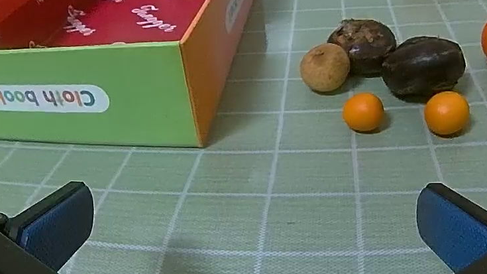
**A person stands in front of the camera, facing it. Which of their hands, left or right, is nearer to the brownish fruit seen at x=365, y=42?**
left

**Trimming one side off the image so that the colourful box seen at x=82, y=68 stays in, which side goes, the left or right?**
right

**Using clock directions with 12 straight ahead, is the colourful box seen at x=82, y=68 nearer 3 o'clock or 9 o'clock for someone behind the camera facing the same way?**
9 o'clock

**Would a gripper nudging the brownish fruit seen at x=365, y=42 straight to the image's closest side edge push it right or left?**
right

